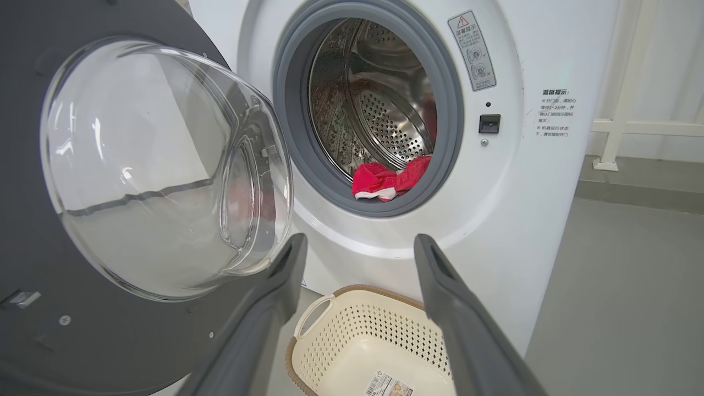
From the camera, point (329, 219) is more distant than point (467, 67) by 10.2 in.
The washing machine @ (522, 192) appears at a camera distance of 12.2 in.
For point (519, 271) versus the basket @ (352, 324), the deeper object is the basket @ (352, 324).
The straight-line distance between the washing machine @ (522, 192) and the basket @ (352, 324) is 16.8 in.
For point (436, 180) versus point (617, 97), closer to the camera is point (436, 180).
Between point (519, 271) and point (557, 42), the distance is 10.9 in.
